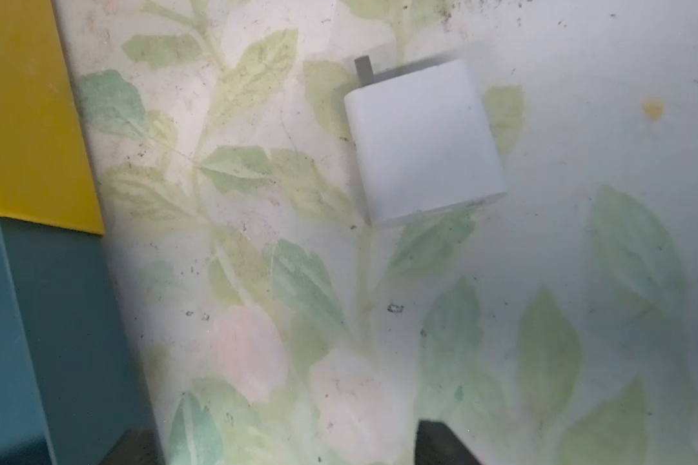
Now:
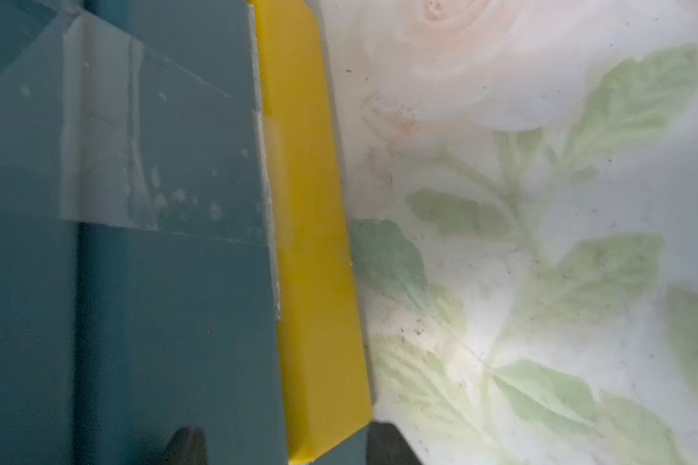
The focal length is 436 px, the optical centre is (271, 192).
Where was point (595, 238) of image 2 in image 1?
[257, 41]
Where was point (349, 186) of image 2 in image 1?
[73, 49]
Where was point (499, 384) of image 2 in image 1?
[205, 172]
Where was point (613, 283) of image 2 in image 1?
[271, 70]
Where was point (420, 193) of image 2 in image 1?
[134, 40]
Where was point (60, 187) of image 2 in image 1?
out of view
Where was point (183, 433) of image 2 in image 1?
moved
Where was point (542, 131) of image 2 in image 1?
out of view
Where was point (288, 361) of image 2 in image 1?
out of view
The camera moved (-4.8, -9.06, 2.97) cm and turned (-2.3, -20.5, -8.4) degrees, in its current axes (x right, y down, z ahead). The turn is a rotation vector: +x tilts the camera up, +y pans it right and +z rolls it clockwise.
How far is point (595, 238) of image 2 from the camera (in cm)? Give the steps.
Match in image 1: (257, 41)
Lens distortion: small, but non-square pixels can throw off triangulation
Depth by eye ≈ 17.2 cm
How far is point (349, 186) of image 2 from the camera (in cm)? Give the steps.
Match in image 1: (73, 49)
Lens distortion: small, but non-square pixels can throw off triangulation
Depth by eye ≈ 23.0 cm
